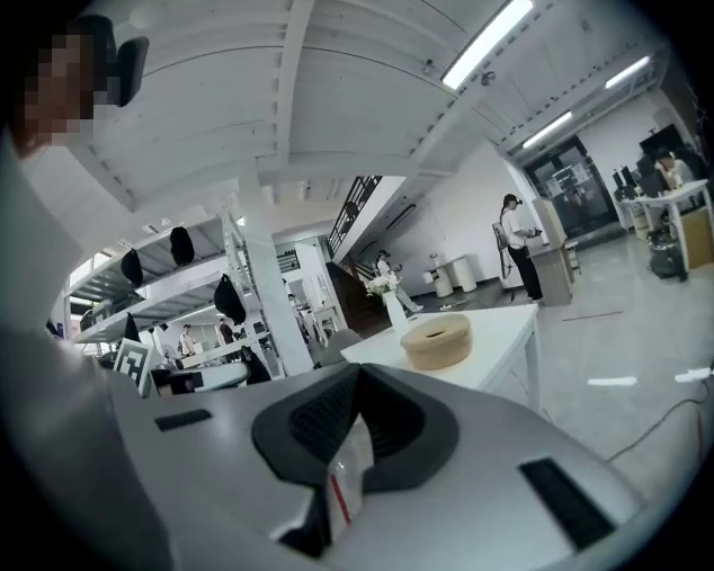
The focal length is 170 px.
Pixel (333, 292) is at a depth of 351.4 cm.
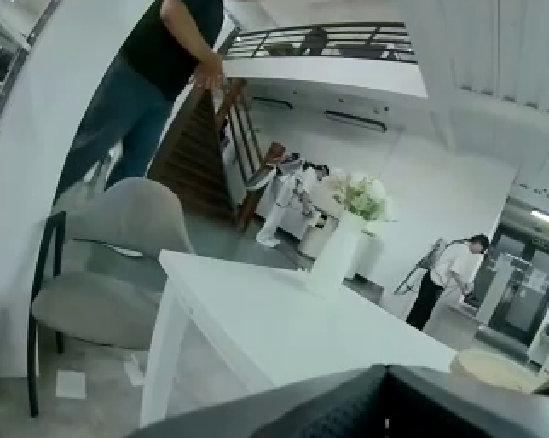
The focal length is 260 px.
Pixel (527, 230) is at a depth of 288.0 cm.
